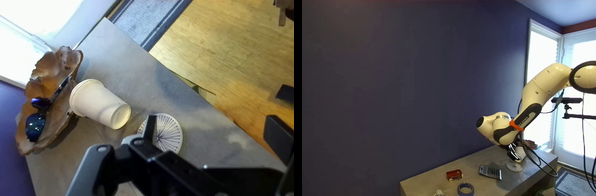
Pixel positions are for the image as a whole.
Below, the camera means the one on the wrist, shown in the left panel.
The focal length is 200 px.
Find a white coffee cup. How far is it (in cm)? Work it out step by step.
Pixel: (100, 105)
Edges: (71, 91), (131, 114)
Size in pixels = sqrt((131 - 71)^2 + (114 - 91)^2) = 64 px
True size: about 13.1 cm
Depth = focal length * true size / size in pixels = 200 * 13.1 / 64 = 40.9 cm
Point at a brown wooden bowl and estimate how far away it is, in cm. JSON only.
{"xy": [46, 68], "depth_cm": 61.0}
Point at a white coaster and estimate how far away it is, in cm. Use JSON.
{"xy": [170, 133], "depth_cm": 37.9}
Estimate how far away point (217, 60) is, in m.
1.314
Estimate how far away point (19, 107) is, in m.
0.770
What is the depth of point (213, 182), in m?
0.075
